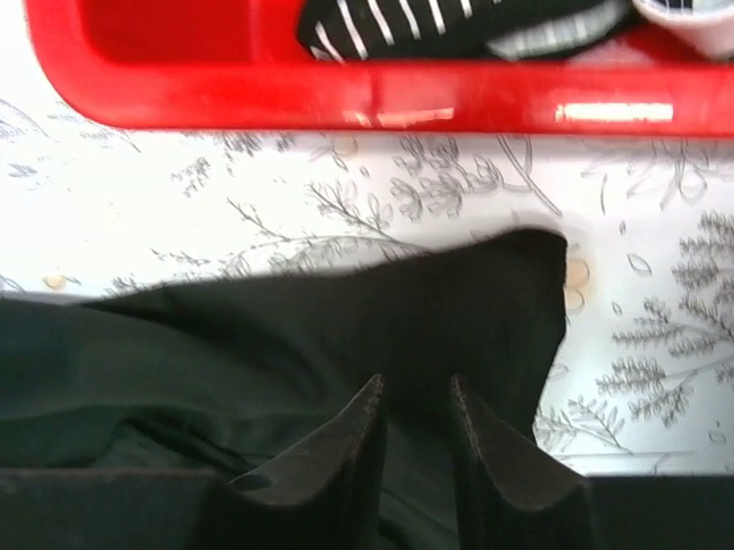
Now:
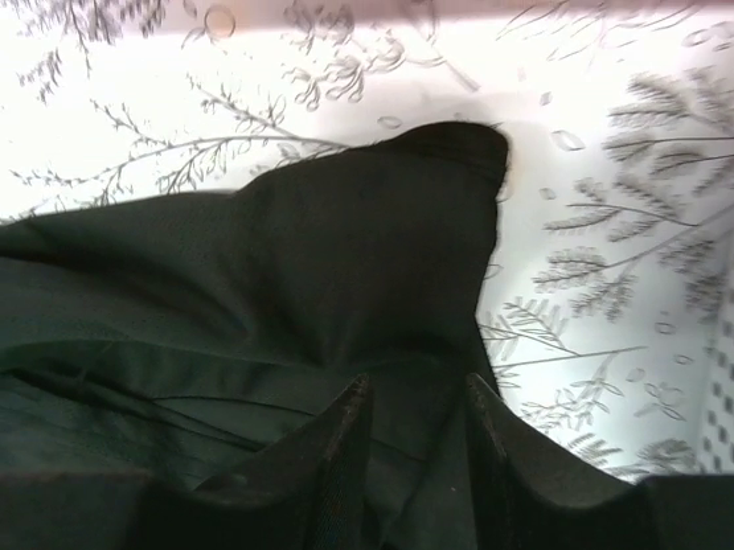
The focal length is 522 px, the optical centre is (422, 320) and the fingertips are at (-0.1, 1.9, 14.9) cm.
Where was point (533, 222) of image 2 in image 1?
[602, 332]
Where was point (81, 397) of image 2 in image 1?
[181, 447]
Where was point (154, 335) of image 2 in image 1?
[251, 396]
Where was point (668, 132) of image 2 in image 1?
[732, 264]
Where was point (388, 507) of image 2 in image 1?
out of view
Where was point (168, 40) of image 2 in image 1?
[299, 155]
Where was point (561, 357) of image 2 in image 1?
[615, 453]
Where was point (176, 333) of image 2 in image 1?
[270, 396]
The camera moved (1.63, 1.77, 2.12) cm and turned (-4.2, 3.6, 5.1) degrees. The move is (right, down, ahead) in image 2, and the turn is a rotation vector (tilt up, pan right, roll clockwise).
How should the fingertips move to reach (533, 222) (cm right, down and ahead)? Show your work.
Match in image 1: (602, 332)
Lens distortion: small
Without the rotation = (602, 332) rotated by (4.2, -3.6, -5.1) degrees = (565, 280)
Shift in y = 280 - 222 = 58 px
Pixels from centre = 280 - 320 = -40 px
Depth = (focal length · move down - pixels from centre · move ahead) / shift = (522 · 1.77 - (-40) · 2.12) / 58 = (923.94 - (-84.8)) / 58 = 1008.74 / 58 = 17.4 cm
Right of the camera = (x - centre x) · depth / focal length = (533 - 422) · 17.4 / 522 = 3.7 cm
Down from the camera = (y - centre y) · depth / focal length = (222 - 320) · 17.4 / 522 = -3.3 cm
From the fingertips = (right, down, depth) - fingertips = (3.7, -3.3, 17.4) - (-0.1, 1.9, 14.9) = (3.8, -5.2, 2.5) cm
Between the fingers? no
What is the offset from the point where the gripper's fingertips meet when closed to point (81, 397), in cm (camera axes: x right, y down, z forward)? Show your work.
Match in image 1: (181, 447)
Lens distortion: small
Without the rotation = (181, 447) rotated by (4.2, -3.6, -5.1) degrees = (155, 433)
Shift in x = 155 - 81 = 74 px
Pixels from centre = 155 - 422 = -267 px
Depth = (focal length · move right - pixels from centre · move ahead) / shift = (522 · 1.63 - (-267) · 2.12) / 74 = (850.86 - (-566.04)) / 74 = 1416.9 / 74 = 19.1 cm
Right of the camera ≈ -12.6 cm
Down from the camera ≈ 2.9 cm
From the fingertips = (right, down, depth) - fingertips = (-12.6, 2.9, 19.1) - (-0.1, 1.9, 14.9) = (-12.5, 1.0, 4.2) cm
Between the fingers? no
